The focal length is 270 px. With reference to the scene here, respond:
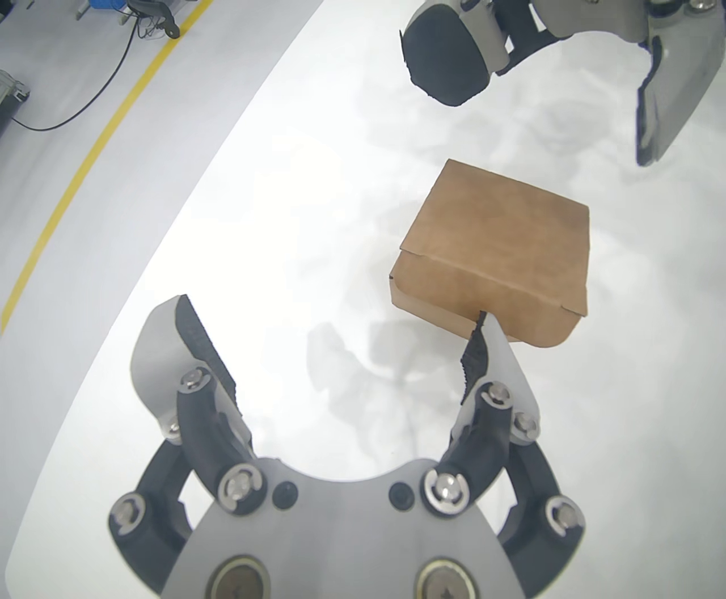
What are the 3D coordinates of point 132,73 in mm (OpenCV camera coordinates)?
(-1170, -1251, 1351)

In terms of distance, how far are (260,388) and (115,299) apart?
4.154 feet

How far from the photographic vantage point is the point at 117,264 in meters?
1.144

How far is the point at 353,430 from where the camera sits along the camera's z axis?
22.3 centimetres

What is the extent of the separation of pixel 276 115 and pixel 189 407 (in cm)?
32.1

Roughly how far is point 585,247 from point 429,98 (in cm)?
22.5

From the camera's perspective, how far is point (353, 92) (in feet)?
0.907

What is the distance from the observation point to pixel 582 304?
11.3cm

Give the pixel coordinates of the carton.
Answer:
(499, 268)

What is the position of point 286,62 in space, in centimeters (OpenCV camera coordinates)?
(-6.9, -27.7, 29.9)

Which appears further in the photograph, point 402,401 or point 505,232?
point 402,401

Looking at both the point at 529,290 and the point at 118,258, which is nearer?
the point at 529,290

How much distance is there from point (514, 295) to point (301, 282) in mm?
179

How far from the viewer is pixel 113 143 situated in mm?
1281

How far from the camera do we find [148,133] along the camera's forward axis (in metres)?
1.228

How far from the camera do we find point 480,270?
0.385 ft

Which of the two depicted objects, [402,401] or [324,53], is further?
[324,53]

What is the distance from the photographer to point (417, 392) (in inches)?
8.60
